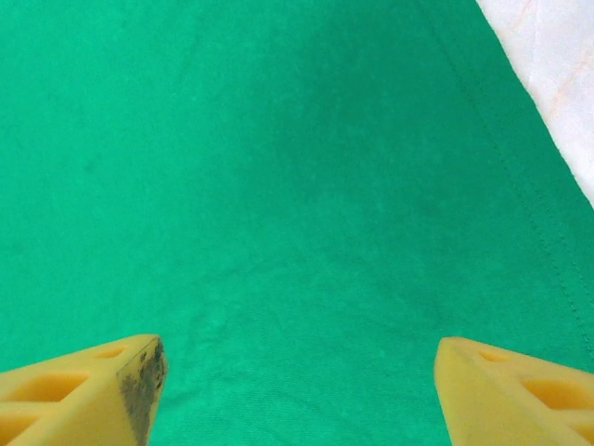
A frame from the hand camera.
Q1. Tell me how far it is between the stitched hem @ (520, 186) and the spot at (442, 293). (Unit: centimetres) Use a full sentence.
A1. As the crow flies, the stitched hem @ (520, 186) to the spot at (442, 293) is 5.5 centimetres.

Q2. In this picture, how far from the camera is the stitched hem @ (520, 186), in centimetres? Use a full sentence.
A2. In this image, the depth of the stitched hem @ (520, 186) is roughly 15.0 centimetres.

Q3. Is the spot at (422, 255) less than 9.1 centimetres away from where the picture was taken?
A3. No.

